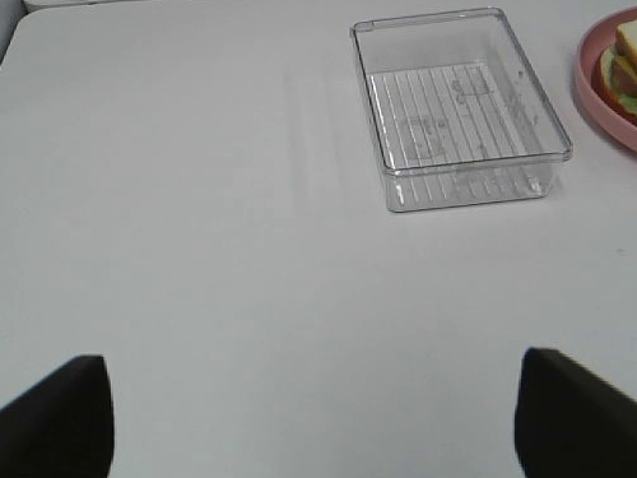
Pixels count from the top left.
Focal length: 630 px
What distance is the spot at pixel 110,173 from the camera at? 51.6cm
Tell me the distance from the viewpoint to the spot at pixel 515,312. 41.4cm
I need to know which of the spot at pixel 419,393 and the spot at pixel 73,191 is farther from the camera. the spot at pixel 73,191
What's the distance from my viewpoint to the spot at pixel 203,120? 55.4cm
